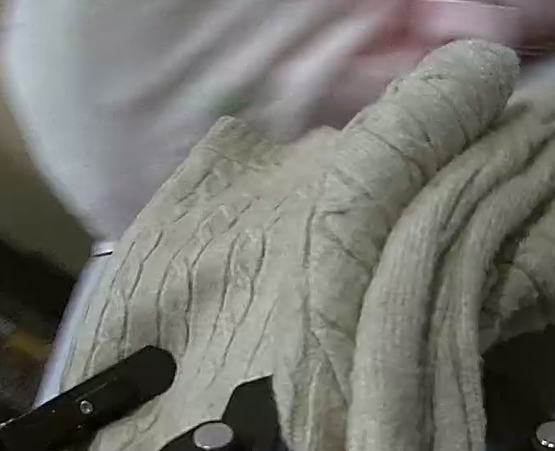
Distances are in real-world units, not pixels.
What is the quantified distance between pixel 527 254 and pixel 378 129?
45 millimetres

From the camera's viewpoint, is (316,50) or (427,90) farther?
(316,50)

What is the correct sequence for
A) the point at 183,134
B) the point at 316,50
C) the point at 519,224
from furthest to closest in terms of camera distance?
the point at 183,134 > the point at 316,50 > the point at 519,224

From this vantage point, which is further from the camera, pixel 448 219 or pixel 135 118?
pixel 135 118

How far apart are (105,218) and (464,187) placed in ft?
1.60

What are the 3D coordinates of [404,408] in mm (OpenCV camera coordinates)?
(20, 31, 79)

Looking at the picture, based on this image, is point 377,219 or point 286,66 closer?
point 377,219

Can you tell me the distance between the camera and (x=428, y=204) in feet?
0.33

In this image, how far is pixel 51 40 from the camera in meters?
0.41

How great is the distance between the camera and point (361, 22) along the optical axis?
0.29m

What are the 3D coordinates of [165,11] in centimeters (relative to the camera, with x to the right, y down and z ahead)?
(-9.0, -15.7, 35.0)

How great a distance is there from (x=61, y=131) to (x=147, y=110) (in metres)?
0.12

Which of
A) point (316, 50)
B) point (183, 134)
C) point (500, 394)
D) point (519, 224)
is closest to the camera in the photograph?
point (500, 394)

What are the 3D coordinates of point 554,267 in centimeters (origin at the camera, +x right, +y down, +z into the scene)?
(6.3, 1.0, 10.4)

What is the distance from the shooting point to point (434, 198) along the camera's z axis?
0.335 ft

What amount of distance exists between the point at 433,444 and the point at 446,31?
24.0cm

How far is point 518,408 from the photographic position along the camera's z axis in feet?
0.26

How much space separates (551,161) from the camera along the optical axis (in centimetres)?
11.4

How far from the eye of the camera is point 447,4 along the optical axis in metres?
0.25

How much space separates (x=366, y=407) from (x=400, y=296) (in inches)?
0.86

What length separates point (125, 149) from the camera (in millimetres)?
445

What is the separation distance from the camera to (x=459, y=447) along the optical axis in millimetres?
76

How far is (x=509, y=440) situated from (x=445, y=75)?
0.279 ft
